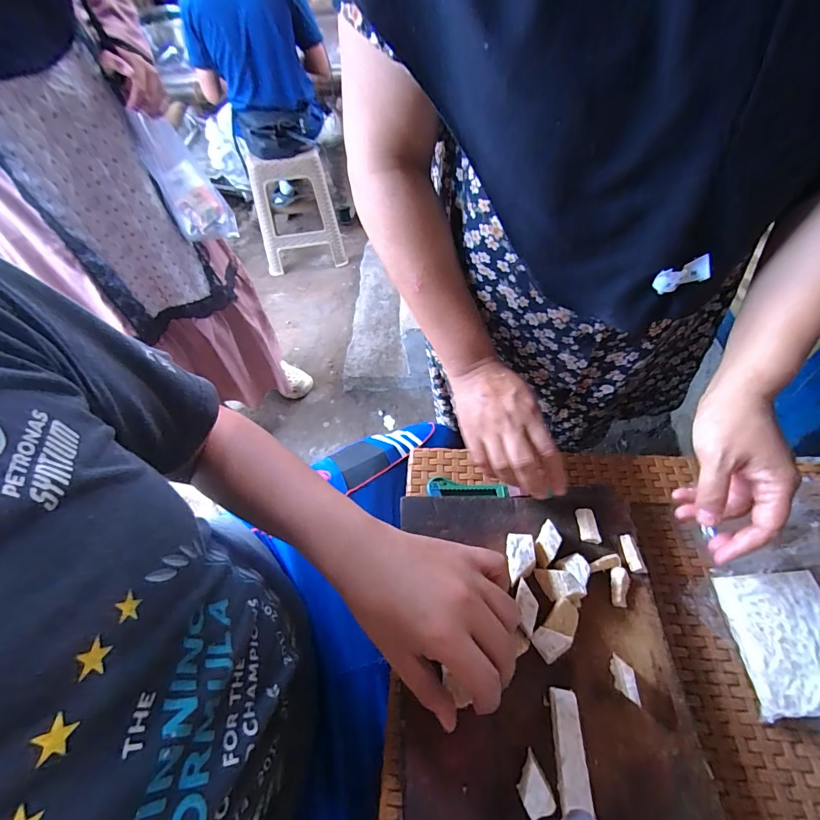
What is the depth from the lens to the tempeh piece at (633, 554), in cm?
37.6
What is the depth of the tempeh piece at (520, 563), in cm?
37.0
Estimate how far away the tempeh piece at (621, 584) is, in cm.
36.3
